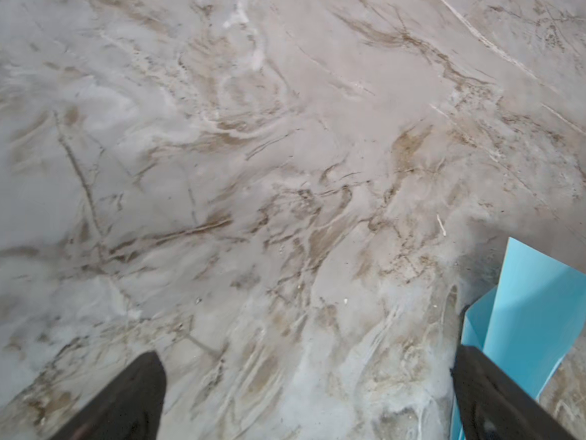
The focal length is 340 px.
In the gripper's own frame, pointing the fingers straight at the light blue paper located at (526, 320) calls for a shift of 164 mm right and 114 mm down.
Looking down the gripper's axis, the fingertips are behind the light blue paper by 118 mm.
